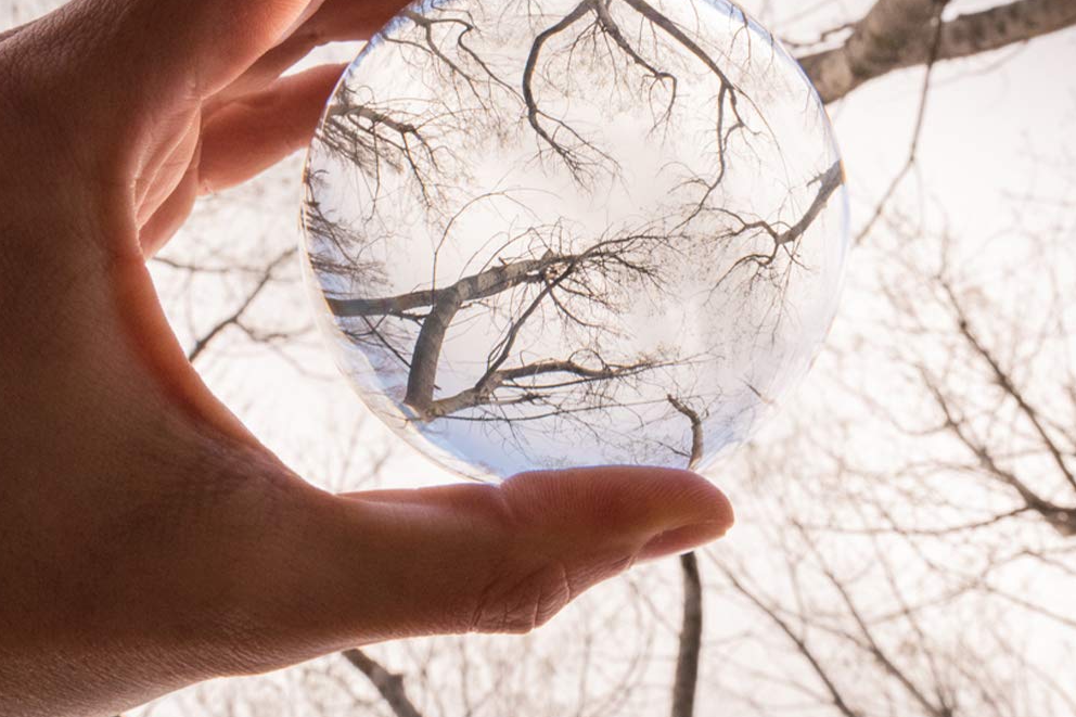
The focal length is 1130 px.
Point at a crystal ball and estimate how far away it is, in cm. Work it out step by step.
Location: (572, 220)
Opposite edges: (303, 230), (845, 206)
Size in pixels = sqrt((845 - 303)^2 + (230 - 206)^2) = 543 px
Physical size ≈ 8.0 cm
Distance = focal length * physical size / size in pixels = 1130 * 8.0 / 543 = 16.6 cm
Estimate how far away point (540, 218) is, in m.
0.156
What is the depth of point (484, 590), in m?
0.156
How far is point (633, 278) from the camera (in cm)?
15.8
